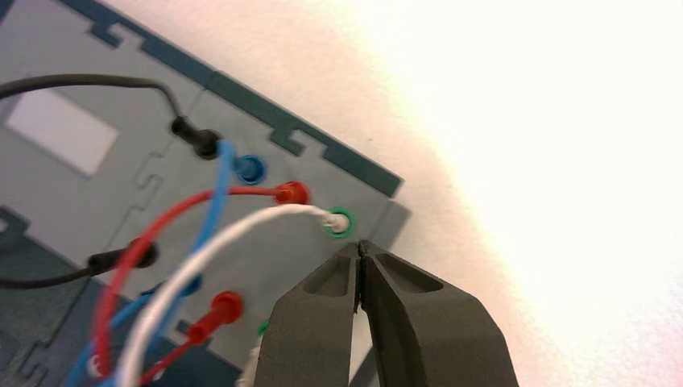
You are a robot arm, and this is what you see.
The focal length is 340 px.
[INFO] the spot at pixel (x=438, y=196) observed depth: 9.4 inches
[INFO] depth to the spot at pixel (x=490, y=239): 9.3 inches
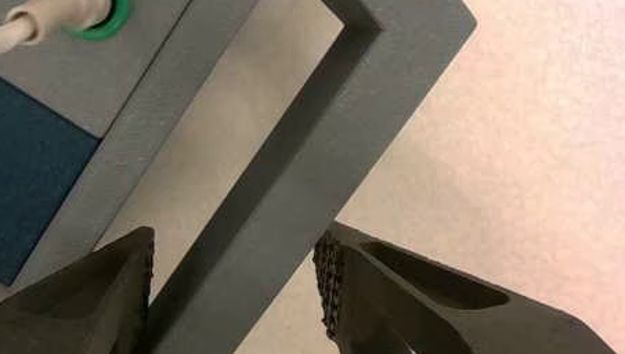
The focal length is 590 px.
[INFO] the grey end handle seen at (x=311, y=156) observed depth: 4.4 inches
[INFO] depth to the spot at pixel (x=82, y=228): 4.3 inches
